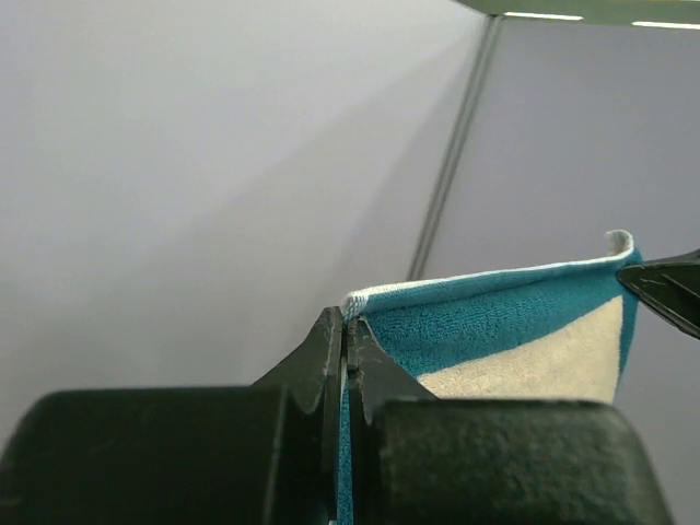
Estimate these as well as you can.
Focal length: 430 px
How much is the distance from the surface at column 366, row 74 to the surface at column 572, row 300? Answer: 63.3 cm.
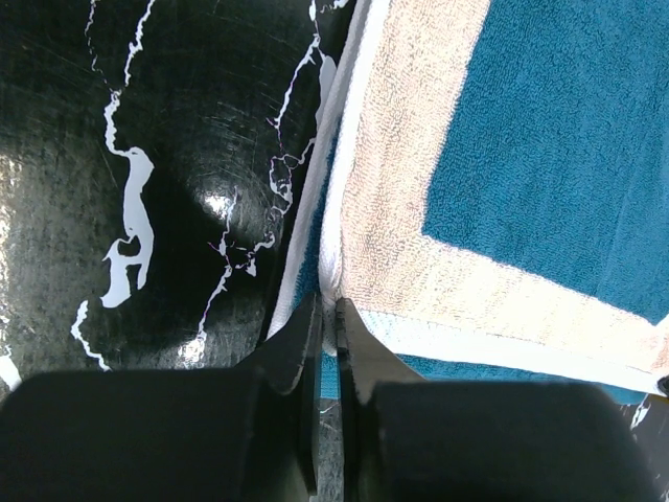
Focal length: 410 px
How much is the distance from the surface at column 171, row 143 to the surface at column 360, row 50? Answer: 7.2 cm.
